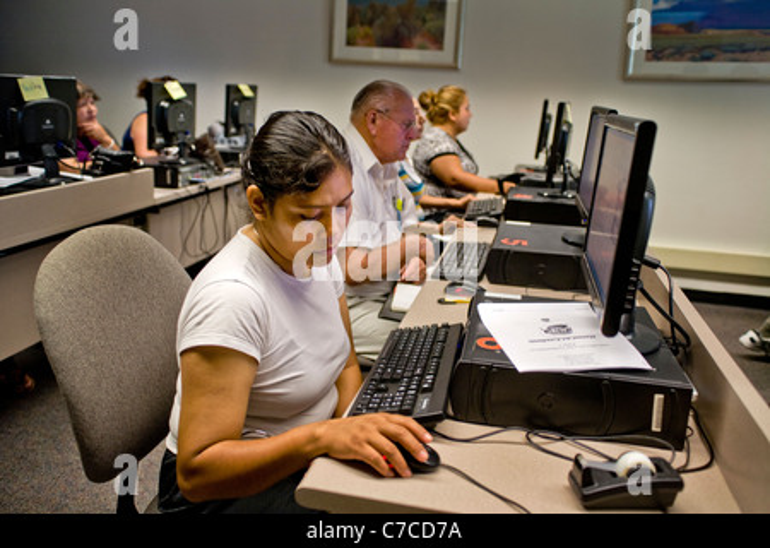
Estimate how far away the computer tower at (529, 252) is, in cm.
173.5
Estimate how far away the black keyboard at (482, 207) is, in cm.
282.5
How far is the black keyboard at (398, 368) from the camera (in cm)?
108.3
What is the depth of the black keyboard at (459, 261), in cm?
193.8
